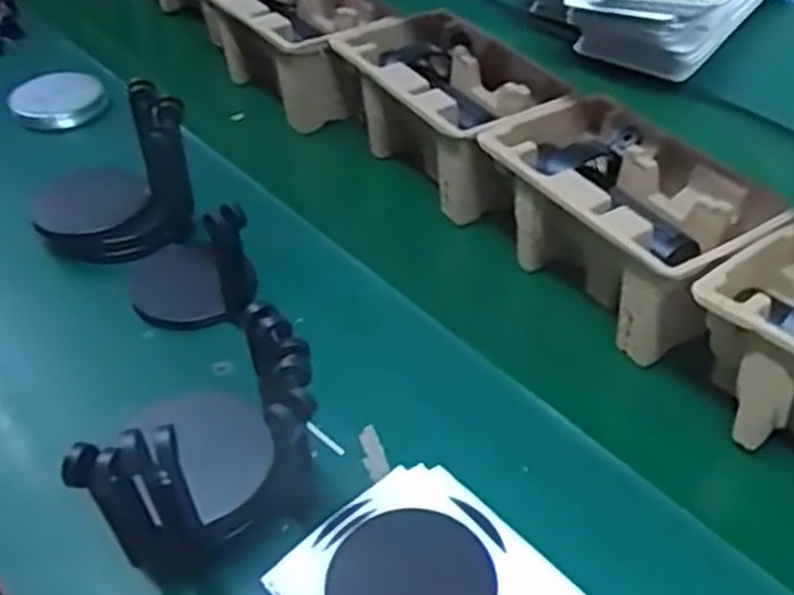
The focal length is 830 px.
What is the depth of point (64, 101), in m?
0.86
